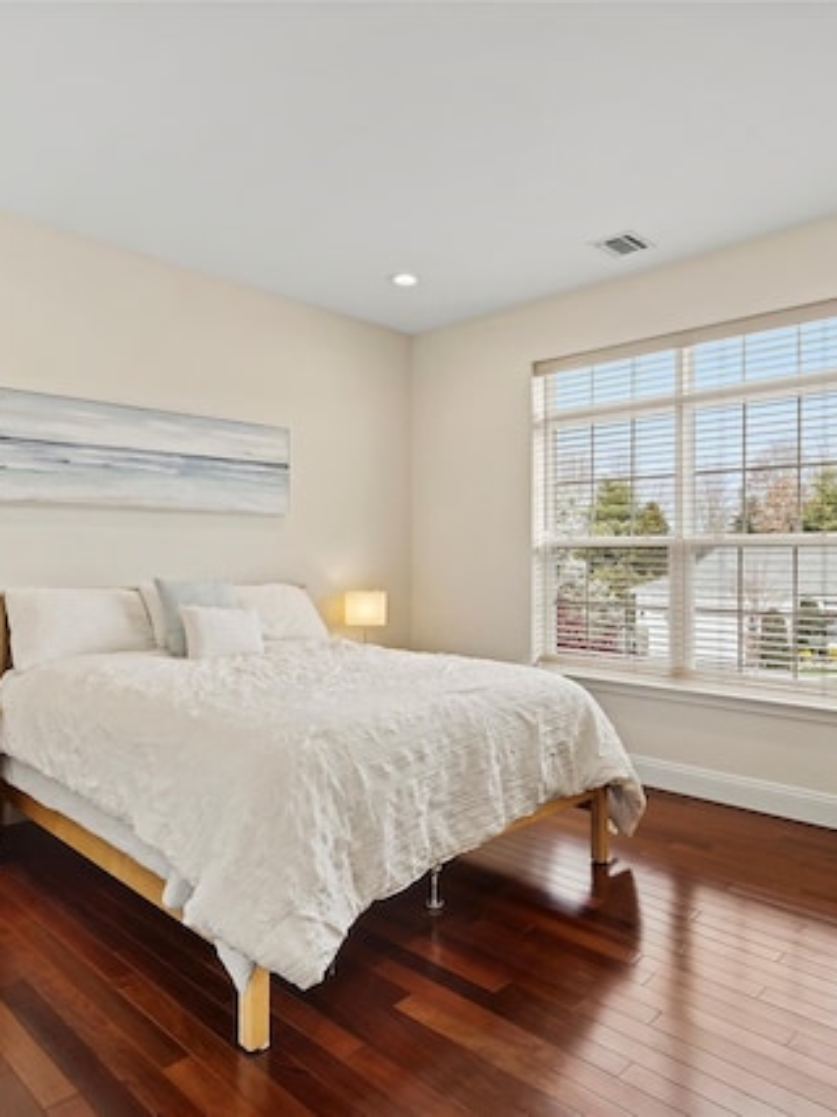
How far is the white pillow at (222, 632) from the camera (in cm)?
342.6
